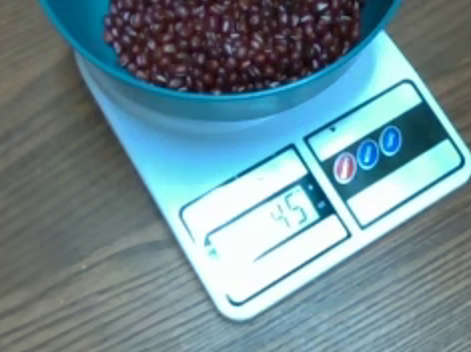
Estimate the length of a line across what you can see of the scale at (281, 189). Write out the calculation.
Actual size ≈ 15.1 cm
Opposite edges: (153, 195), (399, 52)
Size in the image = √((399 - 153)² + (195 - 52)²) = 285 px
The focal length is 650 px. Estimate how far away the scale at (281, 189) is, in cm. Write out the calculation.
Distance from the camera = focal length × actual size / size in the image = 650 × 15.1 / 285 = 34.4 cm
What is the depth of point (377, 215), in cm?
33.0
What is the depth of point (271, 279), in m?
0.315
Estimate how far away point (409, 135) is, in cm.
34.2
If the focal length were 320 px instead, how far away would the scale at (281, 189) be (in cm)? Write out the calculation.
Distance from the camera = focal length × actual size / size in the image = 320 × 15.1 / 285 = 17.0 cm
